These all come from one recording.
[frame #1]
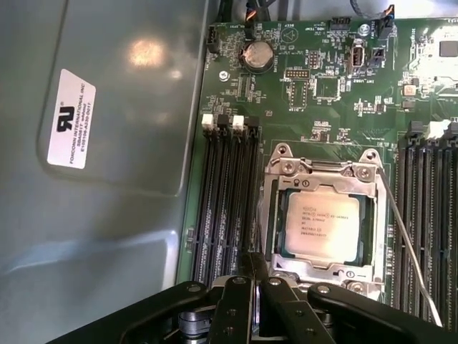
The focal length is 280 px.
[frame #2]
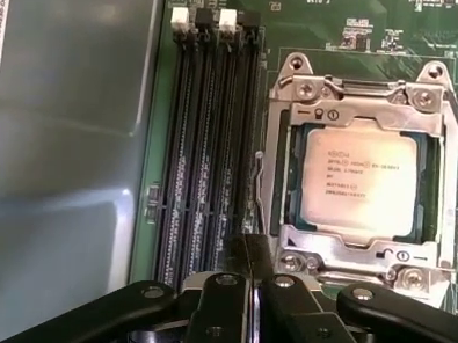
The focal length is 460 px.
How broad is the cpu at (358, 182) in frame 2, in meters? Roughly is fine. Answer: 0.04 meters
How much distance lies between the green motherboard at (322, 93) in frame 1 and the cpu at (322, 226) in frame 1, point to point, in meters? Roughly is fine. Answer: 0.09 meters
